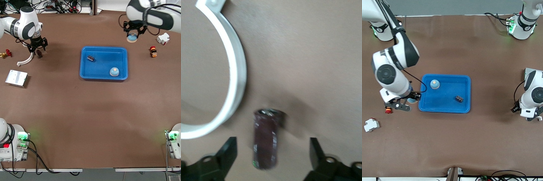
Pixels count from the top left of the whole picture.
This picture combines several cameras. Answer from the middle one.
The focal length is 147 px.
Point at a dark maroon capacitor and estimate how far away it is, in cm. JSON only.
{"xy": [265, 139], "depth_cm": 15.7}
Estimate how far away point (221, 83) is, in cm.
17.8
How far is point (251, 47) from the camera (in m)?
0.164
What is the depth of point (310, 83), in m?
0.160
